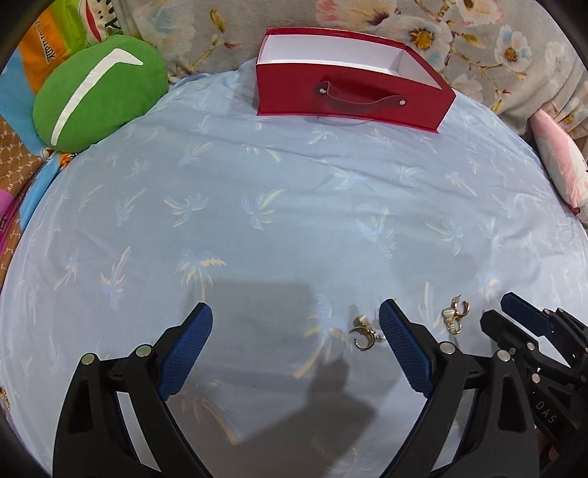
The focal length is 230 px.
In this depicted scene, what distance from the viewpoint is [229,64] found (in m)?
0.419

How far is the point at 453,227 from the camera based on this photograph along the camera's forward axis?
0.197 m

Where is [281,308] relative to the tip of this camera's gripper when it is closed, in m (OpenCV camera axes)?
(-0.008, 0.013, 0.020)

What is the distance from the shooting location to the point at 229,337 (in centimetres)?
13.8

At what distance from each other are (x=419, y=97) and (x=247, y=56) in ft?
1.312

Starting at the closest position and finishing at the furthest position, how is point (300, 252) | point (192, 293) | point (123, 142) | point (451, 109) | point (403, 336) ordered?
point (403, 336)
point (192, 293)
point (300, 252)
point (123, 142)
point (451, 109)

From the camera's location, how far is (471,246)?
0.183 meters

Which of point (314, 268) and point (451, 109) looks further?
point (451, 109)

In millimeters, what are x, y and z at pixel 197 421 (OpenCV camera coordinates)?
(-62, 118, 101)

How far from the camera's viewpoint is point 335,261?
0.565 ft

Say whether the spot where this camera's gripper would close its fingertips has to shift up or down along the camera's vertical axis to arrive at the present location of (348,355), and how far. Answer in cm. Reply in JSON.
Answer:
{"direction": "down", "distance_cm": 4.2}

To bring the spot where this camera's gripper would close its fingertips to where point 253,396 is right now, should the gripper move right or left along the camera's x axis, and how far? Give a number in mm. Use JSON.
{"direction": "left", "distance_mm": 25}

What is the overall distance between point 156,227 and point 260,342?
143 millimetres

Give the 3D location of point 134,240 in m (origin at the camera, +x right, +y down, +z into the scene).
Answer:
(-0.152, 0.002, 0.178)

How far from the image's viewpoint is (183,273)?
0.535 feet

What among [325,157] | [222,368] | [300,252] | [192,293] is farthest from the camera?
[325,157]

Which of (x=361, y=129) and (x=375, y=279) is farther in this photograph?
(x=361, y=129)

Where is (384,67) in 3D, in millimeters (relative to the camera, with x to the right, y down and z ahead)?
(225, -428, 411)

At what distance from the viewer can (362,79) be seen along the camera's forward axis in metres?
0.257

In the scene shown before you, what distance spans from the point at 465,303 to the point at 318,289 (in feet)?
0.435

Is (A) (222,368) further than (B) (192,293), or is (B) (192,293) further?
(B) (192,293)

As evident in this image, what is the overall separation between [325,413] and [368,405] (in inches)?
1.12

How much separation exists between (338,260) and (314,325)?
2.15 inches

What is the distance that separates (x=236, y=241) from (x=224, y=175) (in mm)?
88

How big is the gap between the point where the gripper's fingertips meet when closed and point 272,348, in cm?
3.9

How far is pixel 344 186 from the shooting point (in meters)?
0.220

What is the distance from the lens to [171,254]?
0.172 m
